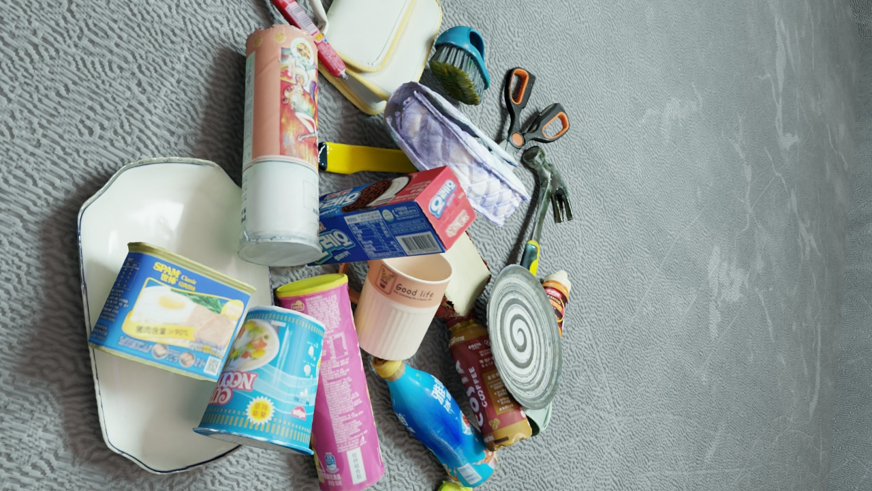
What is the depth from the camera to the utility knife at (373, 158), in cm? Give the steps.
Edges: (319, 157), (416, 168)
Physical span across the view ≈ 11.1 cm
Apparent span = √((416 − 319)² + (168 − 157)²) = 98 px
Focal length ≈ 630 px
Distance from the camera = focal length × physical span / apparent span = 630 × 11.1 / 98 = 71.4 cm
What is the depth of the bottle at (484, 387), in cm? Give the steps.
Edges: (447, 307), (506, 446)
Physical span across the view ≈ 18.5 cm
Apparent span = √((506 − 447)² + (446 − 307)²) = 151 px
Distance from the camera = focal length × physical span / apparent span = 630 × 18.5 / 151 = 77.2 cm
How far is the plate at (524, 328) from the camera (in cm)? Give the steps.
Edges: (511, 264), (537, 409)
Physical span across the view ≈ 18.2 cm
Apparent span = √((537 − 511)² + (409 − 264)²) = 147 px
Distance from the camera = focal length × physical span / apparent span = 630 × 18.2 / 147 = 78.0 cm
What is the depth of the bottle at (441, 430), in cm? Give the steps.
Edges: (376, 358), (478, 485)
Physical span across the view ≈ 19.2 cm
Apparent span = √((478 − 376)² + (485 − 358)²) = 163 px
Distance from the camera = focal length × physical span / apparent span = 630 × 19.2 / 163 = 74.2 cm
